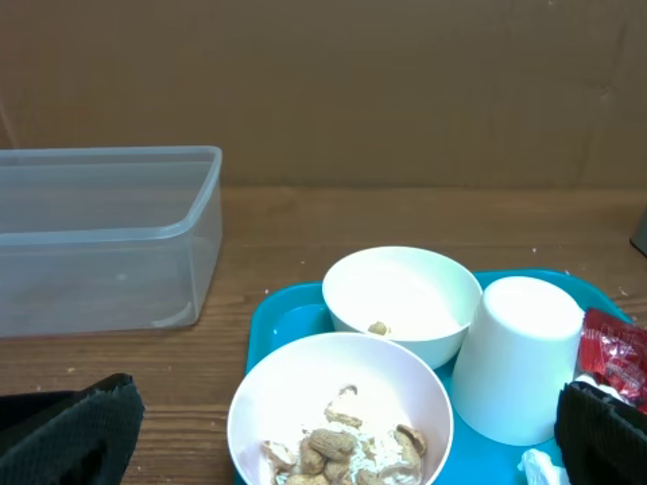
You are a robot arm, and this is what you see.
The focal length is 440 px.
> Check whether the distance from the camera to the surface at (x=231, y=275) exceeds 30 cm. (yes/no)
Yes.
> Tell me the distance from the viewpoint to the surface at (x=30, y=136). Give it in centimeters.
58.6
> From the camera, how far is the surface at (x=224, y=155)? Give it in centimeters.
59.3
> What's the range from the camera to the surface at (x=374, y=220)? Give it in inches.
21.0
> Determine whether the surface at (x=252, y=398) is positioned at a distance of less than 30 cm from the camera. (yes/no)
Yes.
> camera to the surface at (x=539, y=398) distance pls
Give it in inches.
9.6
